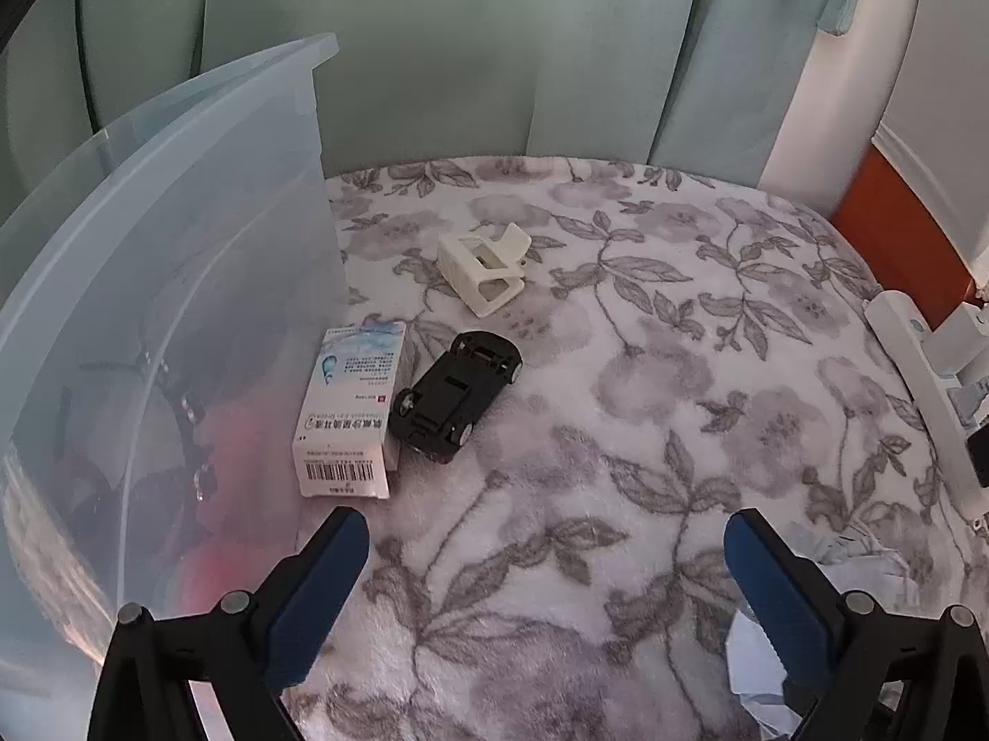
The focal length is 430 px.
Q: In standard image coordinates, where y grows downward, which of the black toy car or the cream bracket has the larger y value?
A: the black toy car
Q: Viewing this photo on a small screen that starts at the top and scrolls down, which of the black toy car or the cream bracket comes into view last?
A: the black toy car
